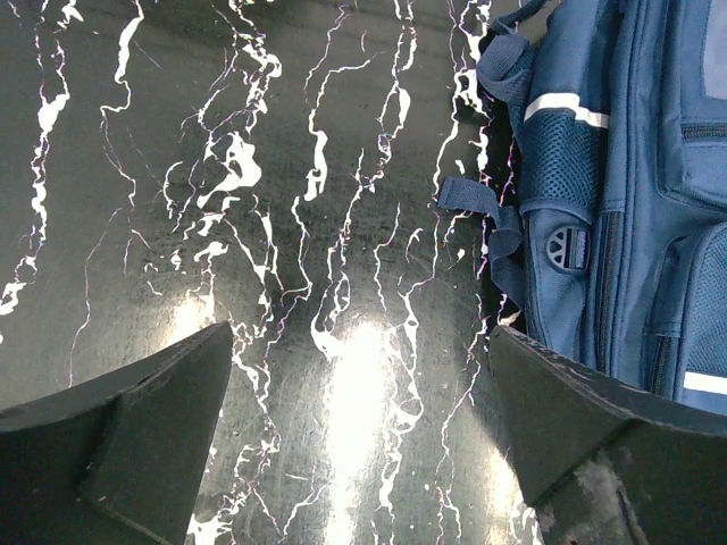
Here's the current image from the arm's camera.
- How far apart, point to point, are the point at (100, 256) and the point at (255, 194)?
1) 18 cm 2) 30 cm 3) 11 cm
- 3)
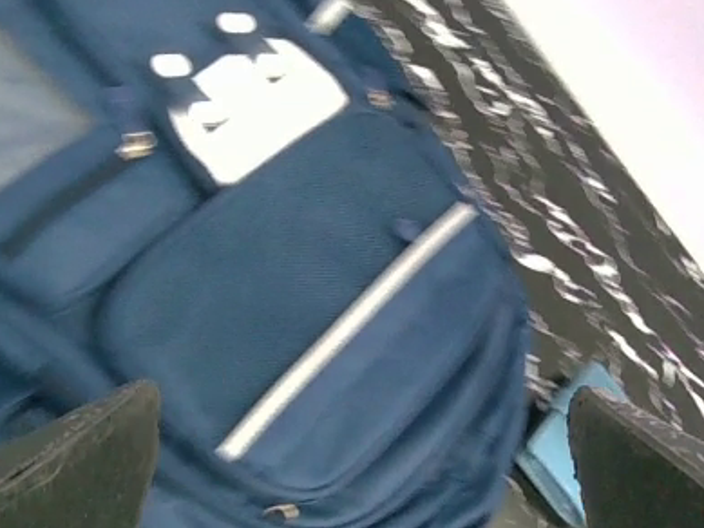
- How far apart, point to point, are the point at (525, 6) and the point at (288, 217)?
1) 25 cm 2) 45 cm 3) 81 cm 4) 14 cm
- 2)
